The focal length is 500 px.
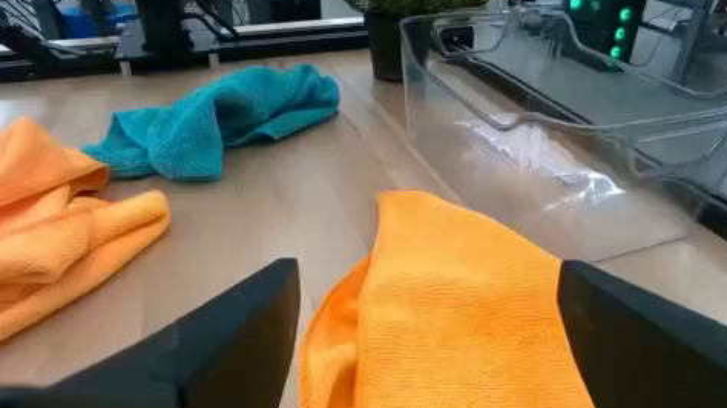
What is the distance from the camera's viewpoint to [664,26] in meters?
2.928

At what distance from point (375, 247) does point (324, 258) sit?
35mm

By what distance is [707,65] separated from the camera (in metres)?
2.834

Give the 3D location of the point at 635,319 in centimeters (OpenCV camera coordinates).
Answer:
(4.4, 1.9, 7.8)

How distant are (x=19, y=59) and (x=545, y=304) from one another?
2.280ft

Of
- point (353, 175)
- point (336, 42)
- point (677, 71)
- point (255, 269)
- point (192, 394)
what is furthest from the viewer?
point (677, 71)

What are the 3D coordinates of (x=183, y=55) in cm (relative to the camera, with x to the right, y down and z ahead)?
(-23.4, -19.2, 66.4)

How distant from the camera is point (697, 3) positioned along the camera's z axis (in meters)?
2.430

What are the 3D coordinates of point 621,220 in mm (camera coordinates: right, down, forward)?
(193, 12, 363)

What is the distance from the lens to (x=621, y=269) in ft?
1.040

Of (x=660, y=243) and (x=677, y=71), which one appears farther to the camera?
(x=677, y=71)

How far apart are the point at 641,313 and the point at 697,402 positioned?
1.6 cm

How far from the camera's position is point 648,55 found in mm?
2880

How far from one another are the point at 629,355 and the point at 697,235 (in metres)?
0.330

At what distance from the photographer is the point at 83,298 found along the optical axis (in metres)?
0.305

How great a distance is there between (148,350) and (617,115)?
20.85 inches

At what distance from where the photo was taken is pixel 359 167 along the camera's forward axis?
0.437 metres

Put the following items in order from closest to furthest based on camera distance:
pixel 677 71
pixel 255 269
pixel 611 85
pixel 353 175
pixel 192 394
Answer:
pixel 192 394, pixel 255 269, pixel 353 175, pixel 611 85, pixel 677 71

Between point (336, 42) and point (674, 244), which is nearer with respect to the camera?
point (674, 244)

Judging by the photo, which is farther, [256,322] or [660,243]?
[660,243]

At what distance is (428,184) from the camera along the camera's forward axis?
413mm

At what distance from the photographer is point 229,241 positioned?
35.1 centimetres

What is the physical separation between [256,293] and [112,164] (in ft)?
1.261
